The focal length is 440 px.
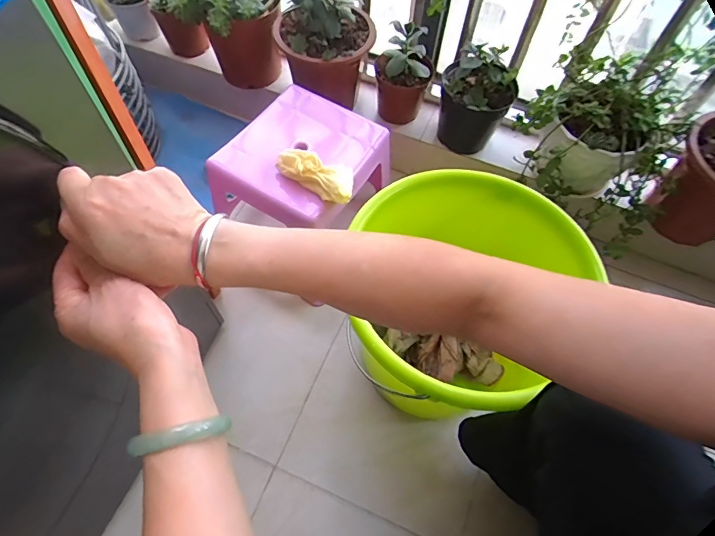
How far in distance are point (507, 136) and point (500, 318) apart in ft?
2.34

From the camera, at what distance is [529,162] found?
0.78 meters

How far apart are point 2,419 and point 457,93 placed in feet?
2.82

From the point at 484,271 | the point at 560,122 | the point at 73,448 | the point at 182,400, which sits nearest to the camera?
the point at 182,400

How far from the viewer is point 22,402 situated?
596mm

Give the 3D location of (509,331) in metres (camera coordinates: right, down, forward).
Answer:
(0.110, 0.046, 0.317)

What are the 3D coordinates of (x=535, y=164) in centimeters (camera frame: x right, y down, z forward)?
(32.4, -19.0, 80.0)

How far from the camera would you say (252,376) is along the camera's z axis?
74.9 centimetres

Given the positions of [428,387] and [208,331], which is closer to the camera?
[428,387]

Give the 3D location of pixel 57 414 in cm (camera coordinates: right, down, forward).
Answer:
(-42.3, 20.6, 61.7)

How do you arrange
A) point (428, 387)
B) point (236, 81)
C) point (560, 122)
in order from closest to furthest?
point (428, 387) < point (560, 122) < point (236, 81)

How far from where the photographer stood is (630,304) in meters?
0.27

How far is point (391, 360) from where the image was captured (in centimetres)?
47.1

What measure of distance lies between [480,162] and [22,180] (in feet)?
2.59

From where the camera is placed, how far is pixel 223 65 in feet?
3.04

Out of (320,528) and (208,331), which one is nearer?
(320,528)

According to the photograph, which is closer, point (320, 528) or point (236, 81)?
point (320, 528)

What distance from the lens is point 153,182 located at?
1.066 feet

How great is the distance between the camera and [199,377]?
1.026ft

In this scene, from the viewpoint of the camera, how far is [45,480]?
0.60m

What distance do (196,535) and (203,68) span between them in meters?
0.98

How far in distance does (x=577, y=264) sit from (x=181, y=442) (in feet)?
1.63

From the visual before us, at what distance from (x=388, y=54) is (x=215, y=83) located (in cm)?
39.4
